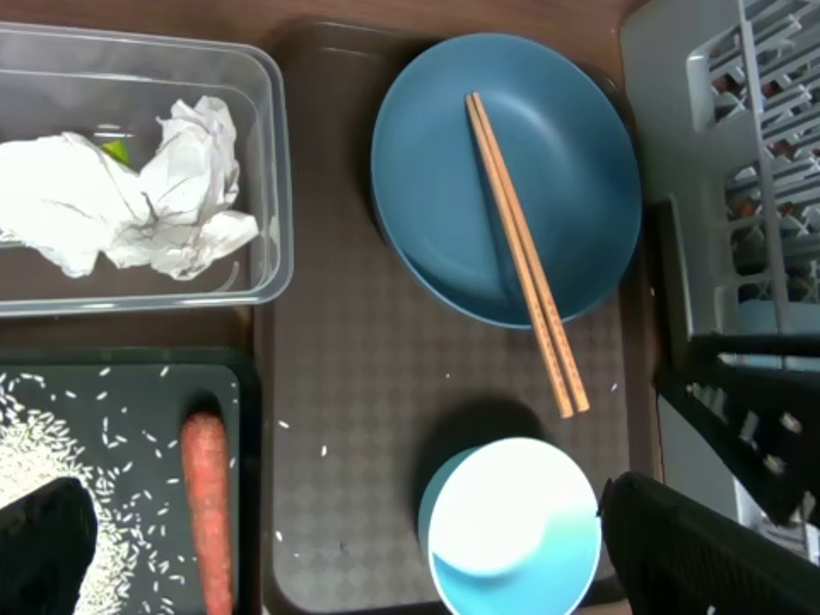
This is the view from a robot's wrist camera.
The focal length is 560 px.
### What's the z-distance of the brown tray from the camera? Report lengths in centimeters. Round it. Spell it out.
thirty-eight centimetres

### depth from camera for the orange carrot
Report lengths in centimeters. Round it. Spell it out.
thirty-two centimetres

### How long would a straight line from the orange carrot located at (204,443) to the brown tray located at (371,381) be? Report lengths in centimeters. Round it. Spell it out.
twelve centimetres

